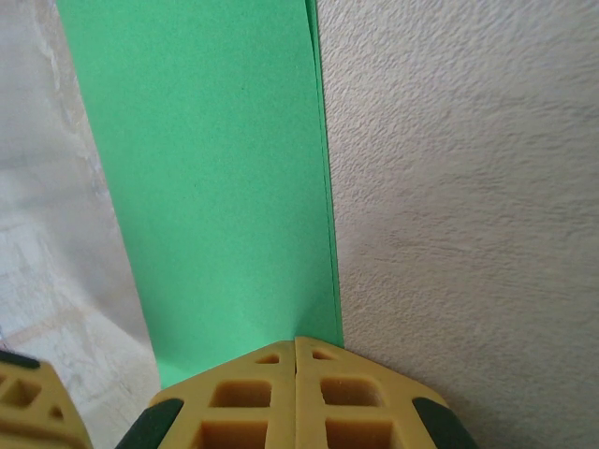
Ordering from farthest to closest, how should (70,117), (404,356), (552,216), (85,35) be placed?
(70,117) > (85,35) > (404,356) > (552,216)

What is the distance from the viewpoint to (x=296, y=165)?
2.99 inches

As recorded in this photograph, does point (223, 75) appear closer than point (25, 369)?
Yes

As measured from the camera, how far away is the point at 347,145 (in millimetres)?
66

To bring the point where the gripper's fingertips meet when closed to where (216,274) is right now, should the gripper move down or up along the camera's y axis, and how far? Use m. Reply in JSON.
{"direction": "up", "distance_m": 0.019}

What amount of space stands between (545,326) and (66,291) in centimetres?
25.6

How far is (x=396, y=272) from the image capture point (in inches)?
2.65

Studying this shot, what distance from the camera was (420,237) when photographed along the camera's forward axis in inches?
2.44

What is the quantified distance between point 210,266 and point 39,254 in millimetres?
209

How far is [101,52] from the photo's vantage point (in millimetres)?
114

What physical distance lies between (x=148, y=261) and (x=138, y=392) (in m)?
0.099

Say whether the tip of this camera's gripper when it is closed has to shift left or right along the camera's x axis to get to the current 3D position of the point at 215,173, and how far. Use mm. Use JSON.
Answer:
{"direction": "left", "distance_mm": 22}

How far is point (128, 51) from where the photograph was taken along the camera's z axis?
0.104m

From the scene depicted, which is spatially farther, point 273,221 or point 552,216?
point 273,221

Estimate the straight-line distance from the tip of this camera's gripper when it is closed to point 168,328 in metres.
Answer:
0.070

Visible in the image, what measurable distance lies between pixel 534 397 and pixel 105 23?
136 millimetres

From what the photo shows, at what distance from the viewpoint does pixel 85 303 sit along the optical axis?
21.1cm

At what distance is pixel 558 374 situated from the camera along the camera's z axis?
54 millimetres

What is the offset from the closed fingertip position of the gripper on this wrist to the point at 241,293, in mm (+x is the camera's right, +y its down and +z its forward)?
(-16, -14, 8)

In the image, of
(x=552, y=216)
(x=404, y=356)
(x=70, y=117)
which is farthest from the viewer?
(x=70, y=117)

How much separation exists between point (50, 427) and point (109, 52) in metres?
0.122

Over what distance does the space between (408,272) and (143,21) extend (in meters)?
0.090

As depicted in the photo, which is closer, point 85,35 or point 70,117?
point 85,35

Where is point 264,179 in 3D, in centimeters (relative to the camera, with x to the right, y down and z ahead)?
(-0.7, -1.0, 8.3)

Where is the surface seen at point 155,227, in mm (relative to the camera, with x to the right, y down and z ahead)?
(-48, 2, 125)

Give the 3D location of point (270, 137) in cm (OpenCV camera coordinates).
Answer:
(-0.6, -1.8, 7.8)

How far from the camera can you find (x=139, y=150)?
11.6 centimetres
